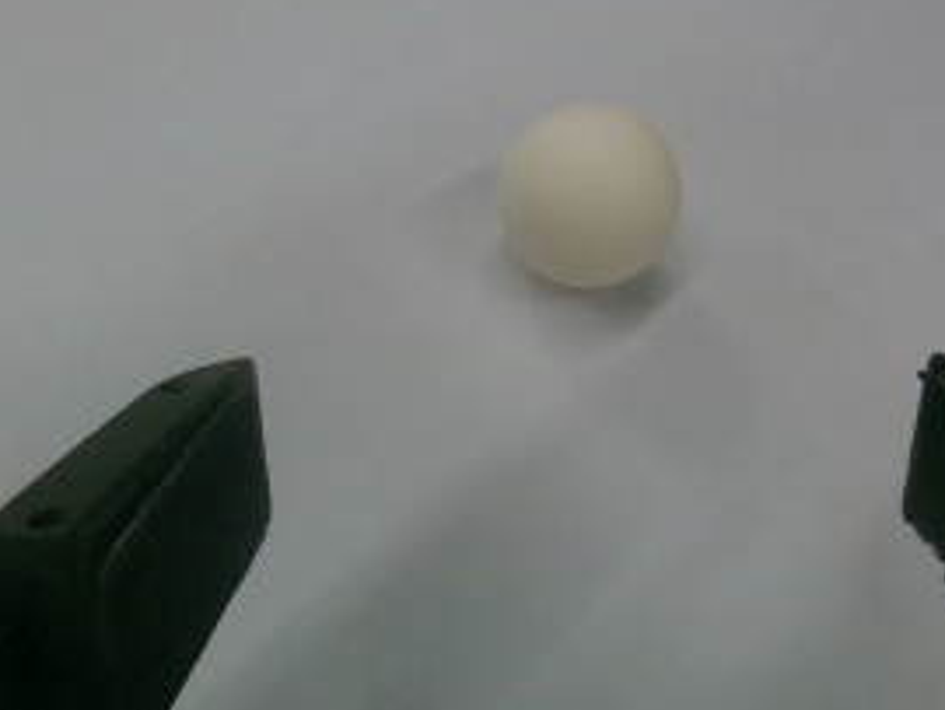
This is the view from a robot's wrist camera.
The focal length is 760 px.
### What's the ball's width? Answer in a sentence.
To grasp the ball, the gripper must open about 3.8 centimetres.

